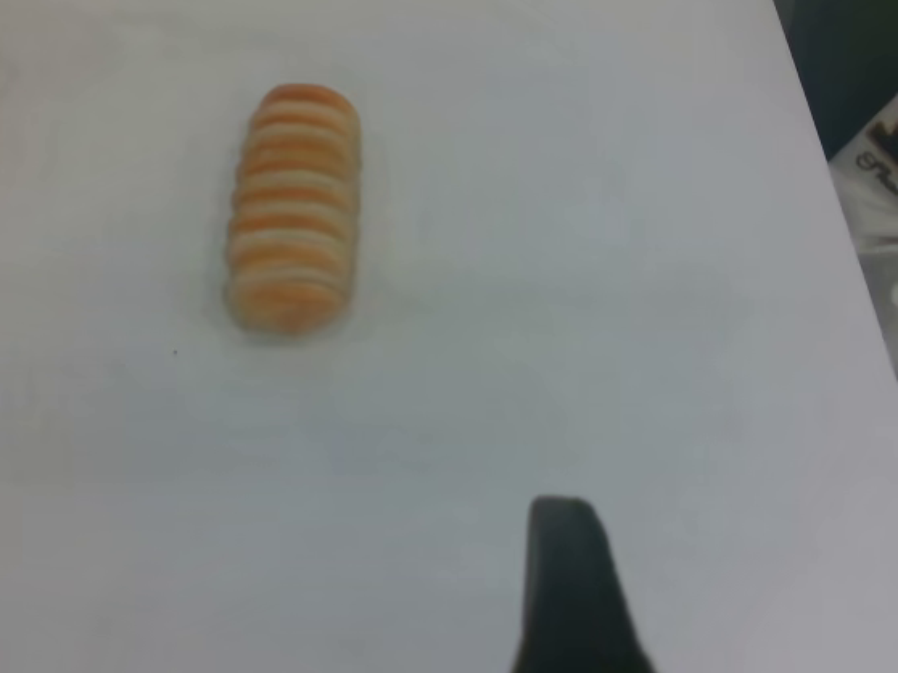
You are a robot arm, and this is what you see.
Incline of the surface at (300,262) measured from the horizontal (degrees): 8 deg
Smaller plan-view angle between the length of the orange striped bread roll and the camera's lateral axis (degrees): 89 deg
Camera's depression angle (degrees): 58 deg
